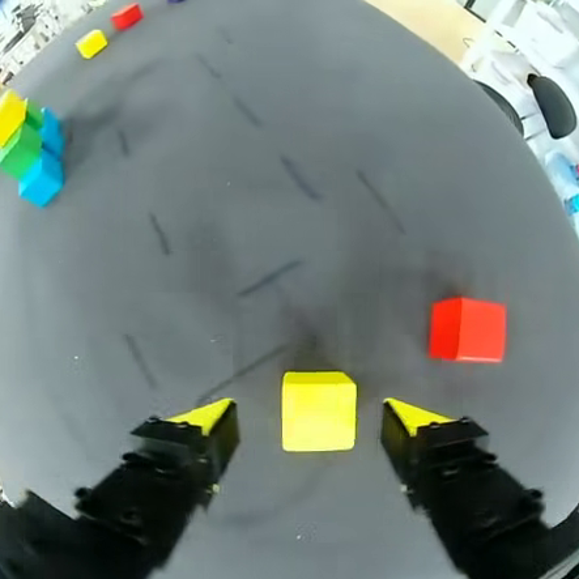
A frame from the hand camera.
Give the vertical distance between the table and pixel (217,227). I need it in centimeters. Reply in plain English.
It's 0.0 cm up.
